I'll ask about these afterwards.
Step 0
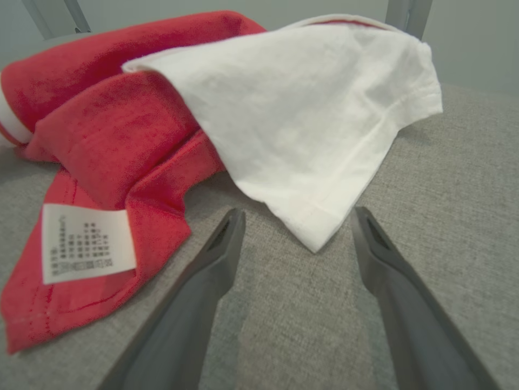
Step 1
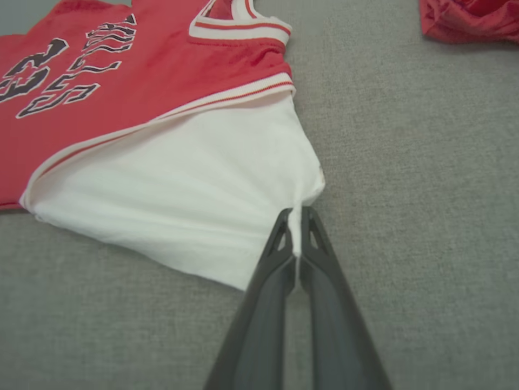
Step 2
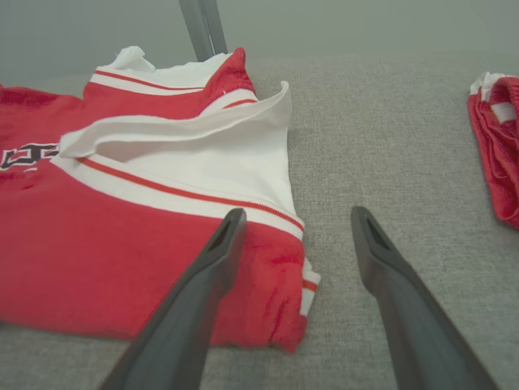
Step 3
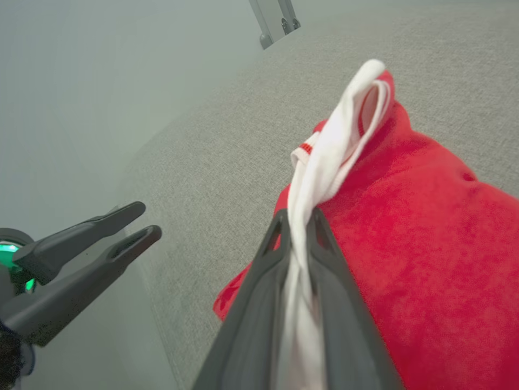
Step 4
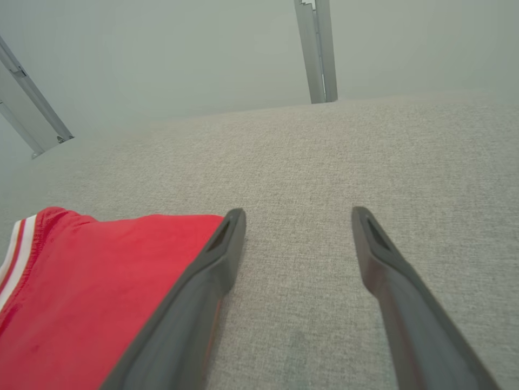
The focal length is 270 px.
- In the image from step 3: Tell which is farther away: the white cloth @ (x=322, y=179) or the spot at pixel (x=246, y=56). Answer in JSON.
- {"estimate": "spot at pixel (x=246, y=56)"}
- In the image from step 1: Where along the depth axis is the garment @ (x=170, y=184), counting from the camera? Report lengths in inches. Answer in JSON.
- {"estimate_in": 5.8}
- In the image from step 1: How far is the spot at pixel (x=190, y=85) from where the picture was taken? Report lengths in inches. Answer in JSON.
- {"estimate_in": 7.5}
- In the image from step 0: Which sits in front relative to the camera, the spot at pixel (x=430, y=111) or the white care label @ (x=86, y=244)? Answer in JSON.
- {"estimate": "white care label @ (x=86, y=244)"}
